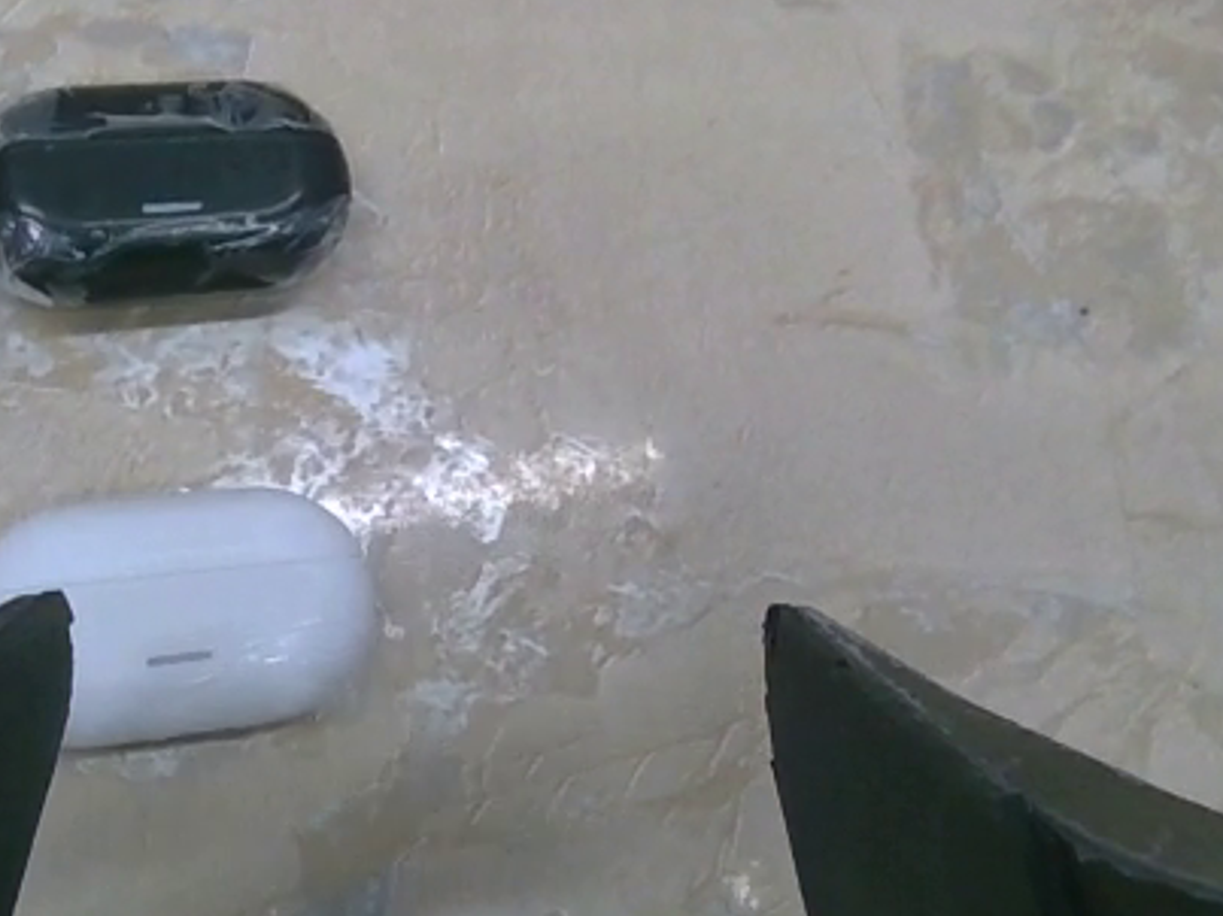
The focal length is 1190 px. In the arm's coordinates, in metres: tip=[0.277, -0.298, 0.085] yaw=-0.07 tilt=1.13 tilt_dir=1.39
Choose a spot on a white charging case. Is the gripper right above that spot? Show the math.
White charging case: pixel (226, 605)
Spot straight below the gripper: (347, 662)
Offset right in the image ≈ -0.021 m
Offset up in the image ≈ 0.009 m
Image right, in the arm's axes = (cos(yaw), sin(yaw)) = (cos(-0.07), sin(-0.07)) = (0.998, -0.070)
Image up, in the arm's axes = (-sin(yaw), cos(yaw)) = (0.070, 0.998)
Move = offset right × image right + offset up × image up = -0.021 × (0.998, -0.070) + 0.009 × (0.070, 0.998) = (-0.020, 0.010) m
Goal = tip + move = (0.277, -0.298) + (-0.020, 0.010) = (0.257, -0.288) m
Length of the move = √((-0.020)² + 0.010²) = 0.022 m
Lined up (within 0.02 m)? 0.022 ≥ 0.02, so no
